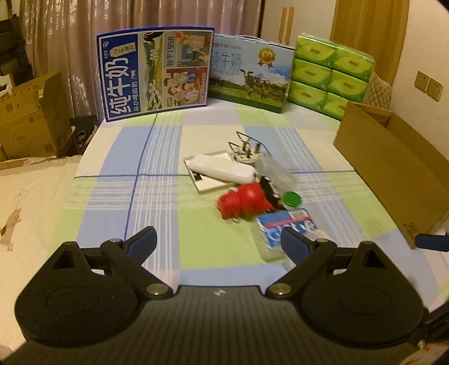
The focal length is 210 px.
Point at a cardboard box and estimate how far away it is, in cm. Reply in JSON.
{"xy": [365, 137], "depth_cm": 36.6}
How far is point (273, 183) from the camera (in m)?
0.32
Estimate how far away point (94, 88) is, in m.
1.26
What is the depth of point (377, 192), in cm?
34.7
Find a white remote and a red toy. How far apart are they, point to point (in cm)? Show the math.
White remote: at (217, 168), depth ≈ 34.3 cm
Red toy: at (248, 200), depth ≈ 27.6 cm
Offset across the image ≈ 6.3 cm
Depth offset = 34.3 - 27.6 = 6.7 cm
Distance = √(offset across the image² + depth offset²) = √(6.3² + 6.7²) = 9.2 cm
